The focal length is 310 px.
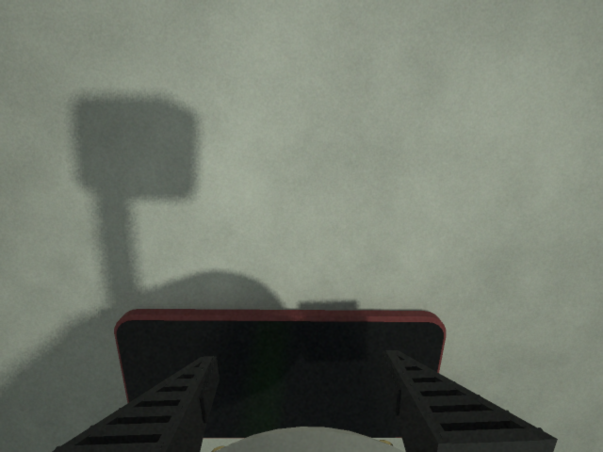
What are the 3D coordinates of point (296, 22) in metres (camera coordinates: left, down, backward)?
(0.002, -0.076, -0.117)

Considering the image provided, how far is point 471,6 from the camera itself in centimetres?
11.6

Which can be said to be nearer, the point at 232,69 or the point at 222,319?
the point at 232,69

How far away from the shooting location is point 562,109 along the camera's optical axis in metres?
0.13

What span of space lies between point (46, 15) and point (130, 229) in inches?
3.33

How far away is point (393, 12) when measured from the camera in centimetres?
11.6

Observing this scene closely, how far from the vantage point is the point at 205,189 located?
13.5 cm

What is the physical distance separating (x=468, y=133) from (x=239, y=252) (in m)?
0.11

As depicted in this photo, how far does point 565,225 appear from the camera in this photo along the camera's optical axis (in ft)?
0.47

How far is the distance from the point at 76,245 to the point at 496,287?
19.9cm

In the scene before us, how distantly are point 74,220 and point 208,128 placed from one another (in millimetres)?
74

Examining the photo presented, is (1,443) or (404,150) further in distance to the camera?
(1,443)

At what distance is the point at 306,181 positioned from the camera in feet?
0.44

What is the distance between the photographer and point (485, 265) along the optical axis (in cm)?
14.9

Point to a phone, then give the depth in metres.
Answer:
(281,363), 0.154 metres

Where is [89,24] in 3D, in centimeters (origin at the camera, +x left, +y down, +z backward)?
(7.9, -7.5, -11.6)

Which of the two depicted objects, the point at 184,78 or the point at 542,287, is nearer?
the point at 184,78

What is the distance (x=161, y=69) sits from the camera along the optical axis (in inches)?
4.75
